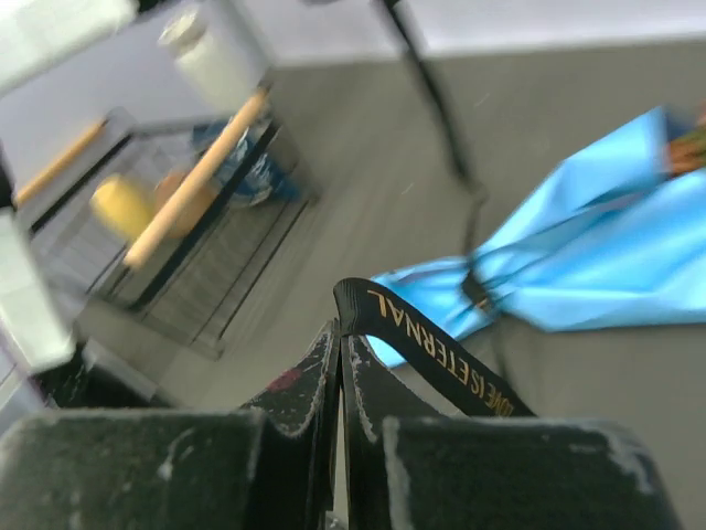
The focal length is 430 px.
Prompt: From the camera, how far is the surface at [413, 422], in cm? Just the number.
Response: 3.3

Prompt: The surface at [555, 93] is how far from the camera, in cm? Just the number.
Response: 59.5

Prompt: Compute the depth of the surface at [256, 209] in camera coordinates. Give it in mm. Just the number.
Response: 725

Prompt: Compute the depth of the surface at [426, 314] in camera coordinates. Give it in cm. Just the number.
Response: 44.7

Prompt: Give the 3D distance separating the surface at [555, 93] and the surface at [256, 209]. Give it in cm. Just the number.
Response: 48.4

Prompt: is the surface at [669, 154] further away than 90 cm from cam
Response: No.

